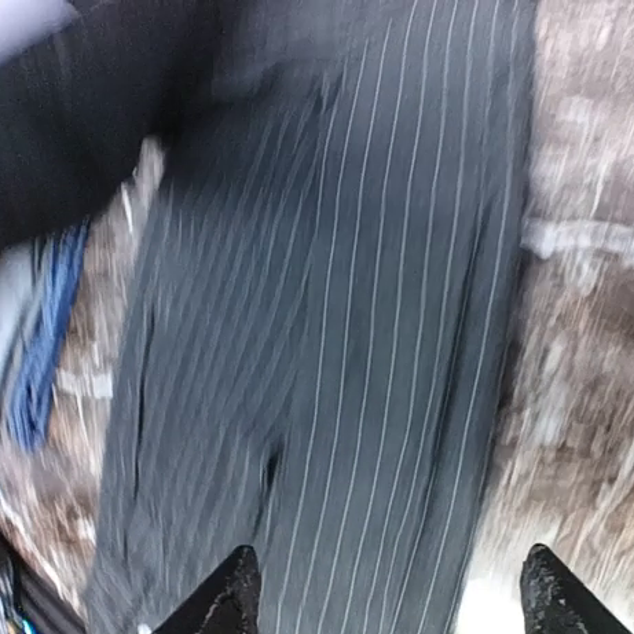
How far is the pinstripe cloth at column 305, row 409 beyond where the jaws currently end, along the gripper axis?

About 12 cm along the axis.

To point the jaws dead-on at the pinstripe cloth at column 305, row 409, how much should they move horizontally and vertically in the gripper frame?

It's 4 cm to the left and 4 cm down.

